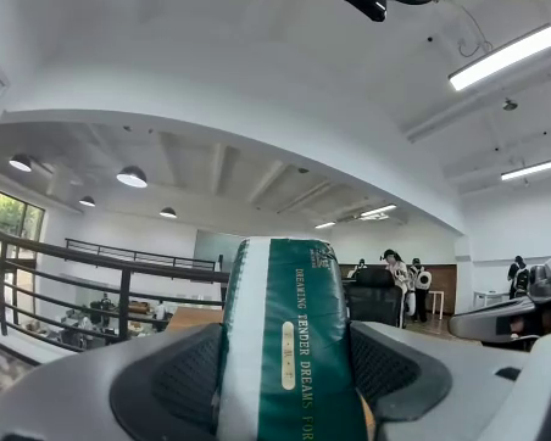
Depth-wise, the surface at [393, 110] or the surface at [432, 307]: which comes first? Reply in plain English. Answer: The surface at [393, 110], it seems.
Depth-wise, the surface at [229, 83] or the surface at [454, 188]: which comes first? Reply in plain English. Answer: The surface at [229, 83], it seems.
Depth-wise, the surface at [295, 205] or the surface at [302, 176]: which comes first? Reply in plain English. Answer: The surface at [302, 176], it seems.
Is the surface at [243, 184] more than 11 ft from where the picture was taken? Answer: yes
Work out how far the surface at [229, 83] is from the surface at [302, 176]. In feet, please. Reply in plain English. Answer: Straight line: 11.6 ft.
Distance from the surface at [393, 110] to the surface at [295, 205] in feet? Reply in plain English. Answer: It comes to 14.5 ft.
